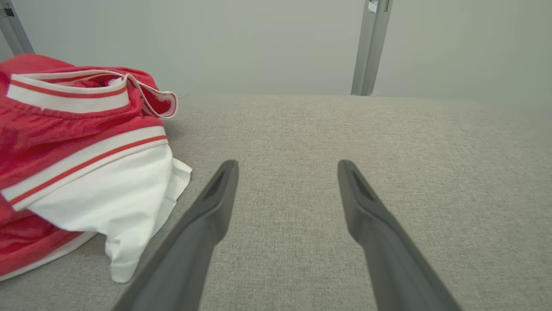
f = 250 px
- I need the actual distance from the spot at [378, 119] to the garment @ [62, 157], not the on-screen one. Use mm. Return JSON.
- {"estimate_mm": 358}
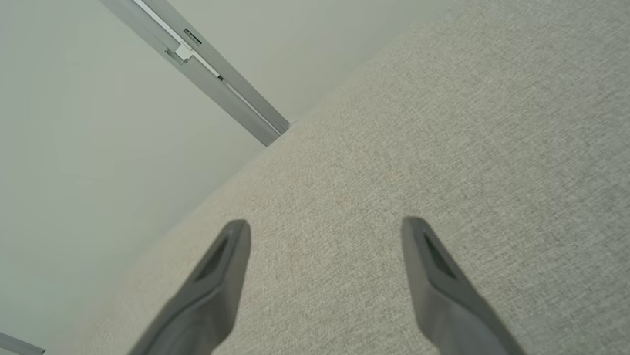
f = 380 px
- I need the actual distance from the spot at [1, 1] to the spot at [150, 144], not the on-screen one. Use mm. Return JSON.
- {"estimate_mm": 339}
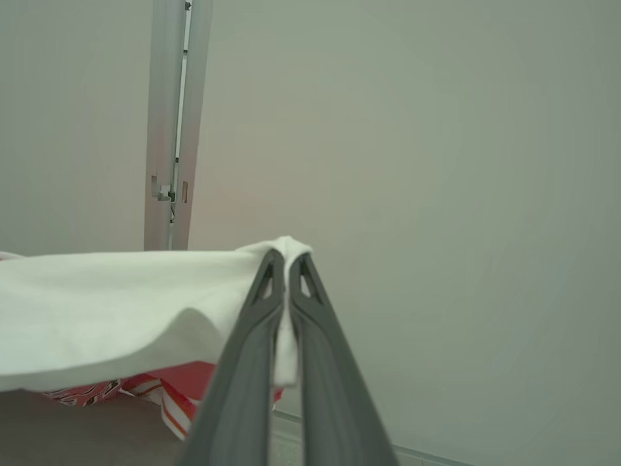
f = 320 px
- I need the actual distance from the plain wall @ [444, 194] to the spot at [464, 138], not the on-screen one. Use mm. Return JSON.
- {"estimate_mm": 68}
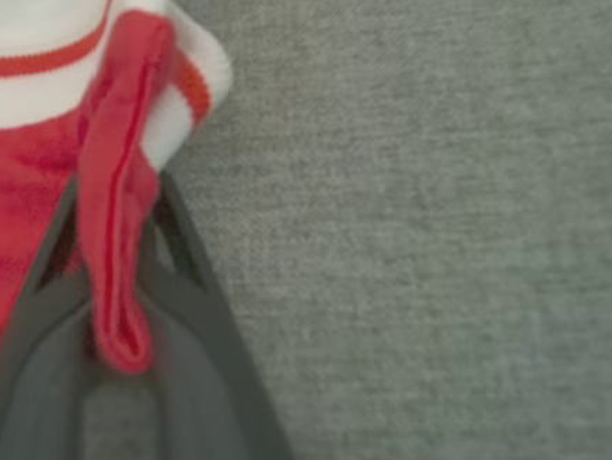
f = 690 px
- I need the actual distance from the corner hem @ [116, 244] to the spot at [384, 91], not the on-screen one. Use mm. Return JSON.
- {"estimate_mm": 58}
